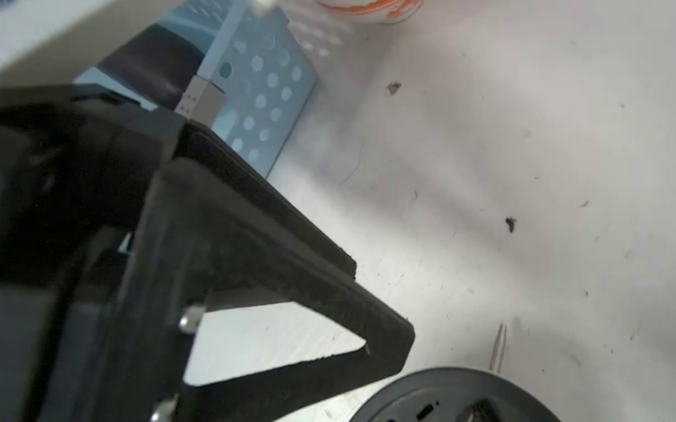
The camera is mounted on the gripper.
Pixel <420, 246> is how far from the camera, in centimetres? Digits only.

21.3

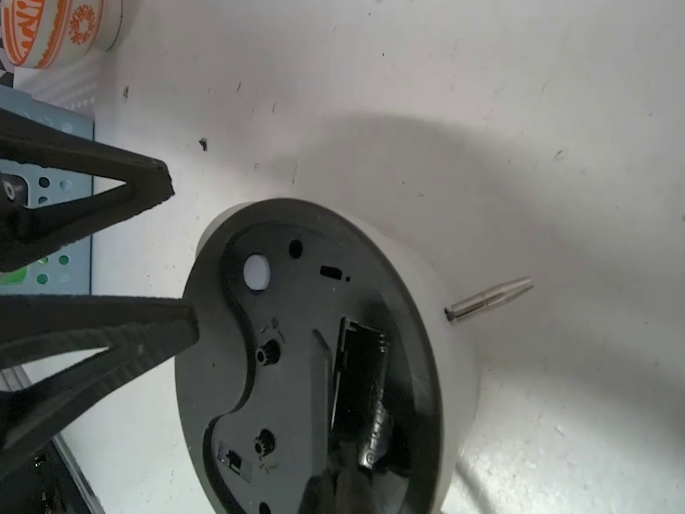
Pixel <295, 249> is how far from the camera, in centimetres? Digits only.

12.3

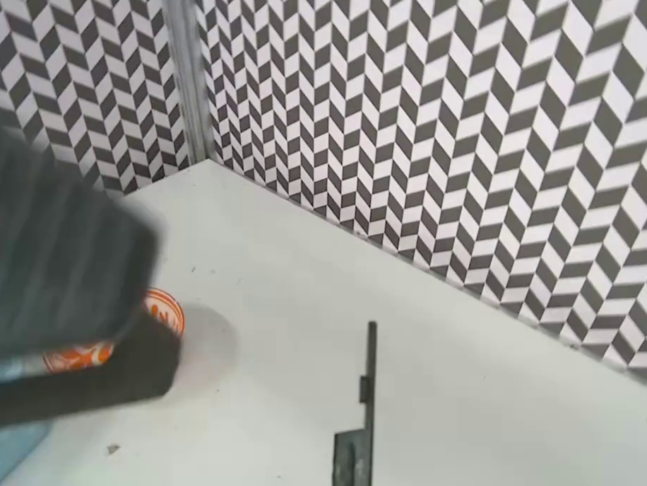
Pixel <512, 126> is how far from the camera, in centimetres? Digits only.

47.4

